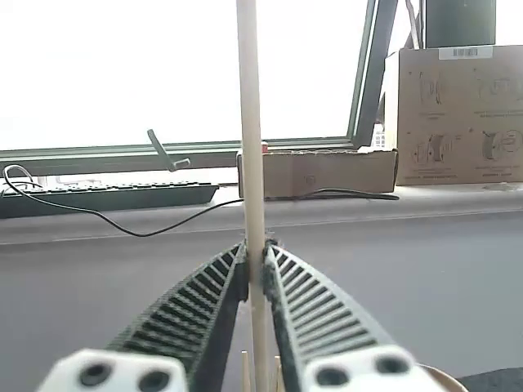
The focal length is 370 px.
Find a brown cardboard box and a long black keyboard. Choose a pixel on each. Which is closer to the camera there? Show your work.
Brown cardboard box: pixel (454, 102), depth: about 48.8 cm
Long black keyboard: pixel (126, 196), depth: about 39.9 cm
Compare the depths: 39.9 < 48.8
Closer: long black keyboard
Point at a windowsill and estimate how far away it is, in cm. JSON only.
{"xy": [420, 202], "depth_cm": 43.9}
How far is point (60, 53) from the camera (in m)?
0.67
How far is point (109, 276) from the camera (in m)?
0.43
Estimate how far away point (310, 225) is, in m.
0.45
